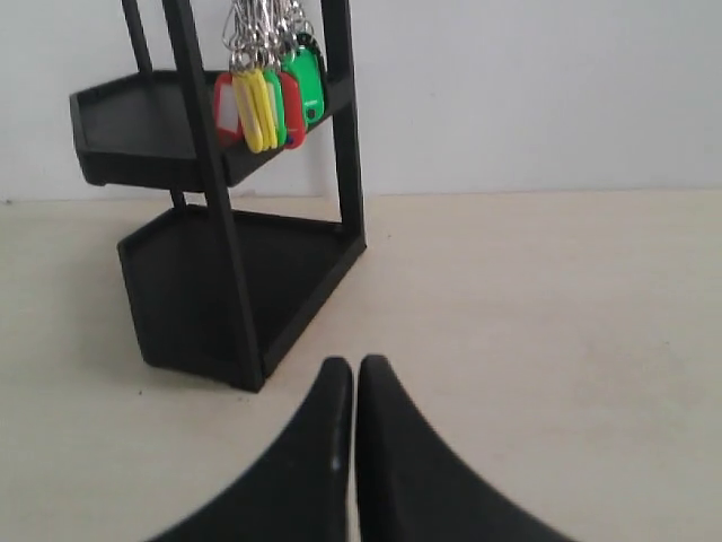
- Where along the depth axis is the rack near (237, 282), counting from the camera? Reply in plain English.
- 36.6 cm from the camera.
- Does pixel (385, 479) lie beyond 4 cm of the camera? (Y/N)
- Y.
